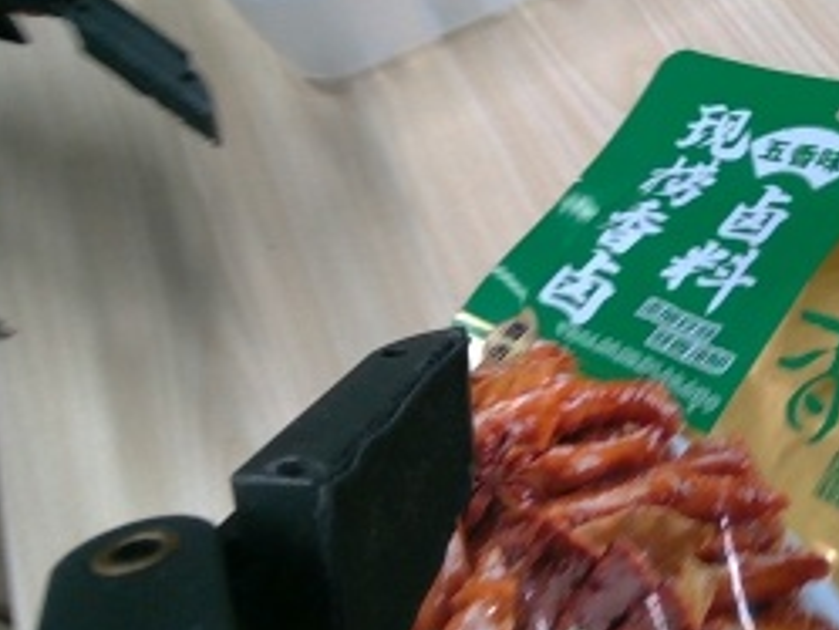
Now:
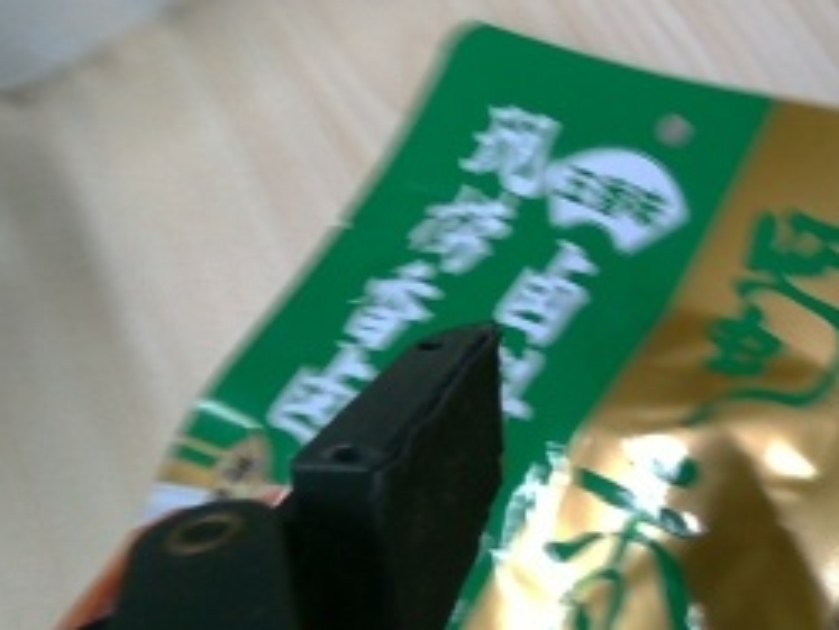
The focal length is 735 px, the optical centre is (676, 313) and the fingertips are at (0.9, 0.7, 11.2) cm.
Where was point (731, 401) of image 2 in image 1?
out of view
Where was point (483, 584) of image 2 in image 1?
[736, 386]
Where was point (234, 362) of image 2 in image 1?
[499, 266]
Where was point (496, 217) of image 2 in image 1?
[711, 174]
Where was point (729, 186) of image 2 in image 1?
out of view
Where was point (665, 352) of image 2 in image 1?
out of view
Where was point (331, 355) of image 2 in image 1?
[589, 258]
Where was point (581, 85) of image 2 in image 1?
[772, 89]
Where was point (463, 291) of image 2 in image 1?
[691, 217]
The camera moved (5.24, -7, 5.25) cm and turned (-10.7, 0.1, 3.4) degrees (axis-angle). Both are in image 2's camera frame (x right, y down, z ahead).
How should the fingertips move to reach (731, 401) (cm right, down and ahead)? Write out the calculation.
Match in image 1: out of view, so can't triangulate
Depth by eye ~ 14.0 cm
Right of the camera = (x - centre x) * depth / focal length = (731 - 676) * 14.0 / 735 = 1.0 cm
Down from the camera = (y - centre y) * depth / focal length = (401 - 313) * 14.0 / 735 = 1.7 cm
Offset = (right, down, depth) - fingertips = (1.0, 1.7, 14.0) - (0.9, 0.7, 11.2) = (0.1, 1.0, 2.8) cm
Between the fingers? no
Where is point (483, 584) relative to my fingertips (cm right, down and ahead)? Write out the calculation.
Match in image 1: (736, 386)
Lens distortion: small
Corrected for the turn = (736, 386) rotated by (10.7, -0.1, -3.4) degrees = (735, 245)
Parallax in y = 245 - 584 = -339 px
Pixels from centre = 245 - 313 = -68 px
Depth = (focal length * move down - pixels from centre * move ahead) / parallax = (735 * (-7) - (-68) * 5.25) / (-339) = (-5145 - (-357)) / (-339) = -4788 / (-339) = 14.1 cm
Right of the camera = (x - centre x) * depth / focal length = (483 - 676) * 14.1 / 735 = -3.7 cm
Down from the camera = (y - centre y) * depth / focal length = (584 - 313) * 14.1 / 735 = 5.2 cm
Offset = (right, down, depth) - fingertips = (-3.7, 5.2, 14.1) - (0.9, 0.7, 11.2) = (-4.6, 4.5, 2.9) cm
Between the fingers? no
